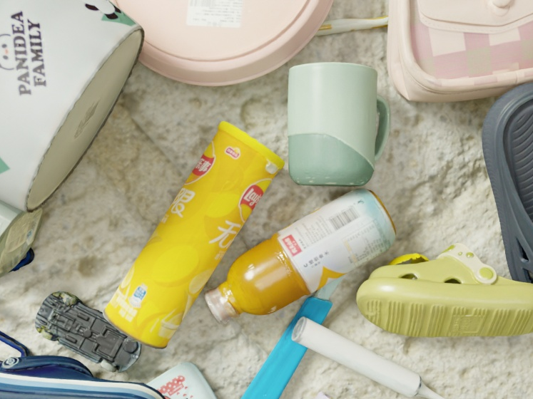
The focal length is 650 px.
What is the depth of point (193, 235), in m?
0.581
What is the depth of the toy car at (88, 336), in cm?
63.6
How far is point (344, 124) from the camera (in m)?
0.580
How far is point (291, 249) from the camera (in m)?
0.594
